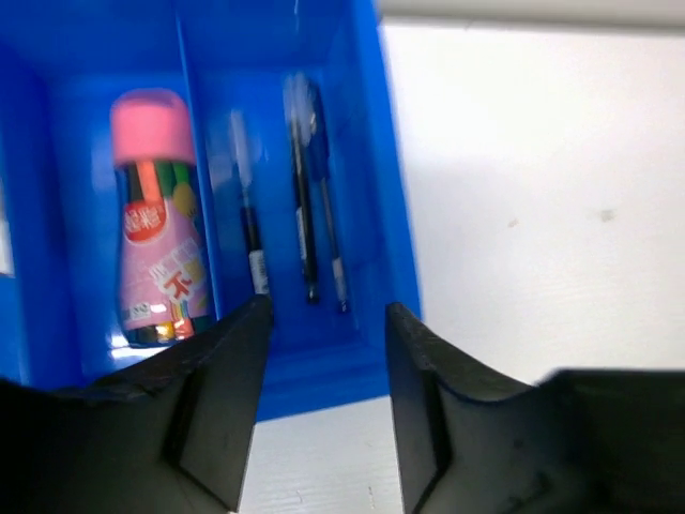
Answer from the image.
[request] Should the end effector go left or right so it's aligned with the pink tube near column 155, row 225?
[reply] Left
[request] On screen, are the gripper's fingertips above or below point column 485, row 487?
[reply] Above
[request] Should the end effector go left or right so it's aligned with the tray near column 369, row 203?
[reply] Right
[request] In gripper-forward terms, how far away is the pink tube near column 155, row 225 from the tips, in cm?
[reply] 6.2 cm
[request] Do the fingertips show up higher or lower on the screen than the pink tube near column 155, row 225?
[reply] Lower
